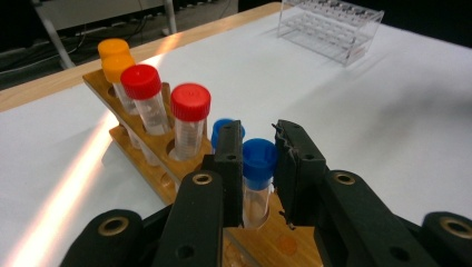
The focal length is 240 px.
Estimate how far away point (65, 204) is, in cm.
22.2
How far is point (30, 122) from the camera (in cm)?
29.7
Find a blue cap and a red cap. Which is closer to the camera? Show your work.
Blue cap: pixel (259, 150), depth ≈ 9.5 cm
Red cap: pixel (190, 97), depth ≈ 12.5 cm
Compare the depths: 9.5 < 12.5
Closer to the camera: blue cap
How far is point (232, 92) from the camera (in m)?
0.351
